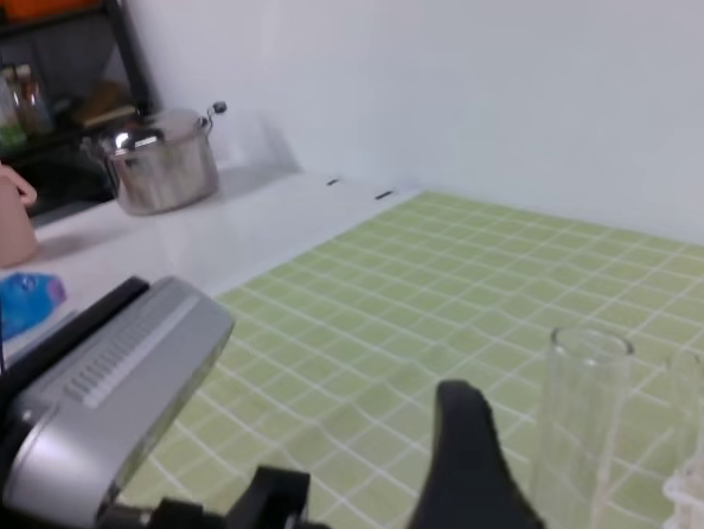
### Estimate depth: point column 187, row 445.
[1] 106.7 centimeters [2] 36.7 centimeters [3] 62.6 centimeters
[3] 62.6 centimeters

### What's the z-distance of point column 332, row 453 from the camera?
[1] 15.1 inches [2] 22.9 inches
[2] 22.9 inches

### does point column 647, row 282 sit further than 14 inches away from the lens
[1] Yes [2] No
[1] Yes

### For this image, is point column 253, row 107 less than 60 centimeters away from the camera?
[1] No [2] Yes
[1] No

